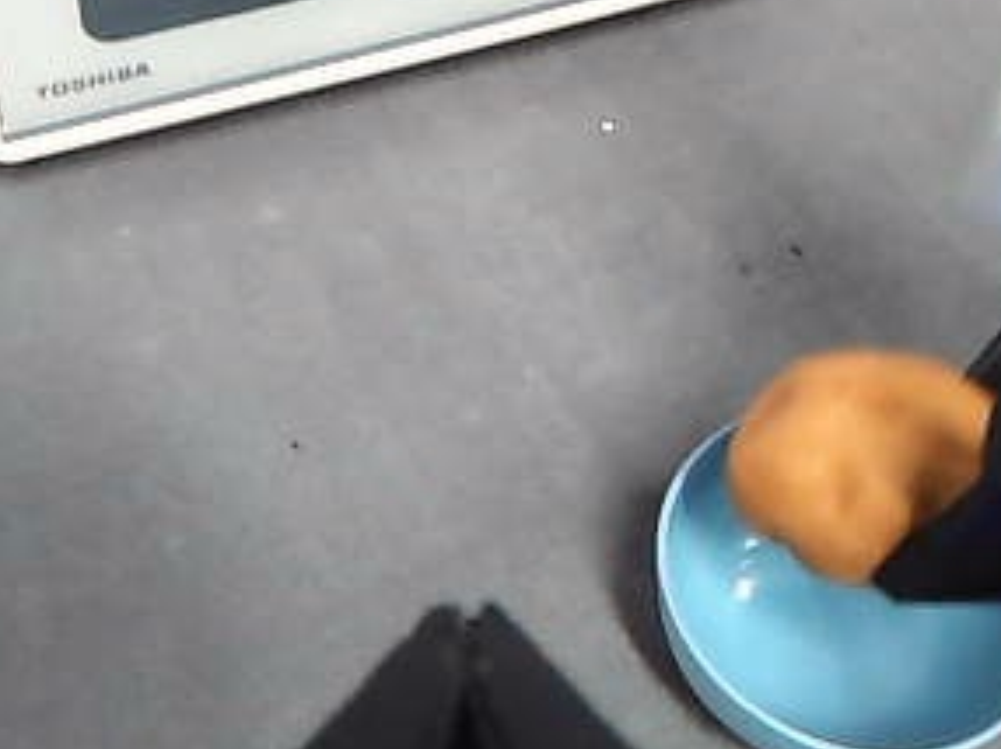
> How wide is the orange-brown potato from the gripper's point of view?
6.0 cm
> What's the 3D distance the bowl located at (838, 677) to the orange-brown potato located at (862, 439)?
10.6 cm
